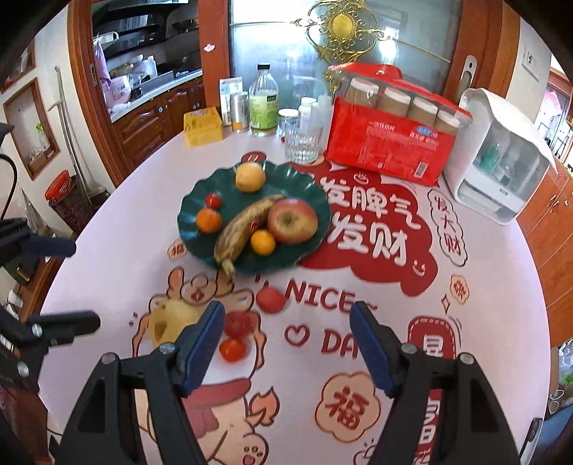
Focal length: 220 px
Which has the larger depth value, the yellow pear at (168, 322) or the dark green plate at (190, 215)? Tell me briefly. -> The farther one is the dark green plate.
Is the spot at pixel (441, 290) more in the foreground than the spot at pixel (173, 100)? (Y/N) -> Y.
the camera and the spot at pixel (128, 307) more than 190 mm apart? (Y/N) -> Y.
